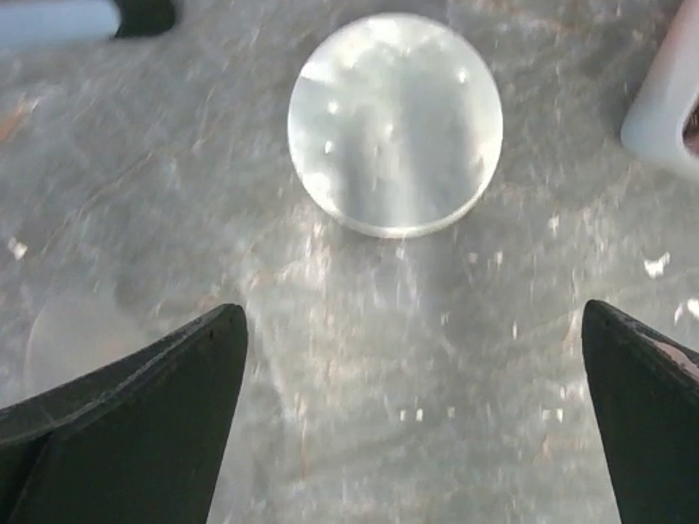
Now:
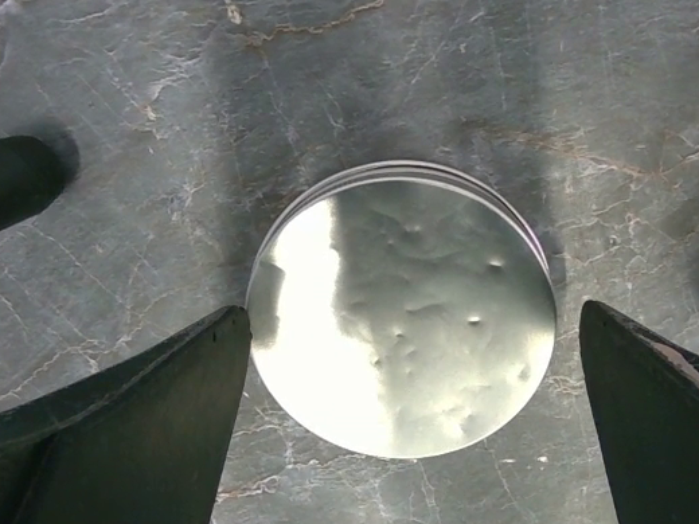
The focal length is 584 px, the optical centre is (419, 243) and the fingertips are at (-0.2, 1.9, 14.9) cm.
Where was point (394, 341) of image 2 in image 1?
[389, 135]
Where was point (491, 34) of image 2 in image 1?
out of view
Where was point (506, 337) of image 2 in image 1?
[467, 135]
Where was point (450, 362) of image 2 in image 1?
[428, 153]
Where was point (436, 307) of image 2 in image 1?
[419, 109]
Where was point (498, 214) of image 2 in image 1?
[464, 47]
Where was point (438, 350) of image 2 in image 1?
[420, 143]
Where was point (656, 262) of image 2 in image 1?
[576, 95]
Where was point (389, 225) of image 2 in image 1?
[388, 49]
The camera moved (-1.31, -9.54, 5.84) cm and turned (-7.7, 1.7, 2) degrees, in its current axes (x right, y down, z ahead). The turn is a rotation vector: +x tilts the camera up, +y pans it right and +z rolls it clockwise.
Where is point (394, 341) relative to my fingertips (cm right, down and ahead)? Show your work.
Same point in image 1: (389, 135)
Lens distortion: small
With the camera's turn undone = (389, 135) rotated by (7.7, -1.7, -2) degrees = (365, 52)
Parallax in y = 52 - 341 = -289 px
Pixels from centre = 52 - 243 = -191 px
Depth = (focal length × move down - pixels from centre × move ahead) / parallax = (584 × (-9.54) - (-191) × 5.84) / (-289) = (-5571.36 - (-1115.44)) / (-289) = -4455.92 / (-289) = 15.4 cm
Right of the camera = (x - centre x) × depth / focal length = (394 - 419) × 15.4 / 584 = -0.7 cm
Down from the camera = (y - centre y) × depth / focal length = (341 - 243) × 15.4 / 584 = 2.6 cm
From the fingertips = (right, down, depth) - fingertips = (-0.7, 2.6, 15.4) - (-0.2, 1.9, 14.9) = (-0.5, 0.7, 0.5) cm
Is that point where the fingertips would close? yes
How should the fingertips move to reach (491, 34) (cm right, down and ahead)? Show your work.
Same point in image 1: out of view, so can't triangulate
Depth ≈ 14.2 cm
Right of the camera = (x - centre x) × depth / focal length = (491 - 419) × 14.2 / 584 = 1.8 cm
Down from the camera = (y - centre y) × depth / focal length = (34 - 243) × 14.2 / 584 = -5.1 cm
From the fingertips = (right, down, depth) - fingertips = (1.8, -5.1, 14.2) - (-0.2, 1.9, 14.9) = (2.0, -7.0, -0.7) cm
Is that point where the fingertips would close? no
